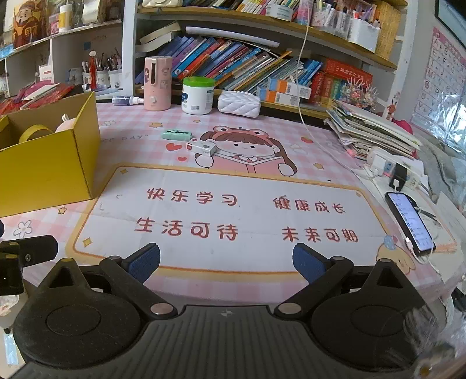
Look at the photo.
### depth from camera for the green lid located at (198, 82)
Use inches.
21.3 in

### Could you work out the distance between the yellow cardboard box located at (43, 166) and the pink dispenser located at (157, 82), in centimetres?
43.1 cm

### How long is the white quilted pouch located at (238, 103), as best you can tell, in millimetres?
126 mm

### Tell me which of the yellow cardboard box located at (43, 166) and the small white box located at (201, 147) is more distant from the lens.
the small white box

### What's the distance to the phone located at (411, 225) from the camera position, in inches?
12.3 in

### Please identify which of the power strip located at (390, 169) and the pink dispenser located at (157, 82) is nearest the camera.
the power strip

